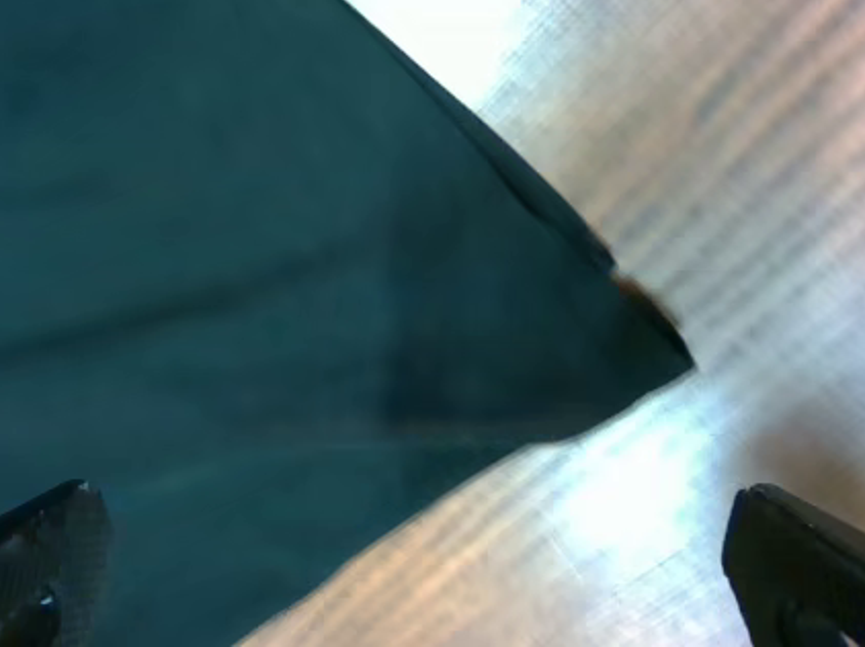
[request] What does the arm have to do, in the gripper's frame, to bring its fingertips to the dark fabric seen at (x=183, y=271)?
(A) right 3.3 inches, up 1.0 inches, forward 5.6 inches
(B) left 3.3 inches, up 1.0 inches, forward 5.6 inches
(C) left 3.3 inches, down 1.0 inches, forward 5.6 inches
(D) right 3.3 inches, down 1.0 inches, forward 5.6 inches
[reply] (C) left 3.3 inches, down 1.0 inches, forward 5.6 inches
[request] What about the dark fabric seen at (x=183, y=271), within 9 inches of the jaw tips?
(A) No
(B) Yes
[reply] (B) Yes
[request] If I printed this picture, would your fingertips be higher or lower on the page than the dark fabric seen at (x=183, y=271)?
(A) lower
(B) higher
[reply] (A) lower
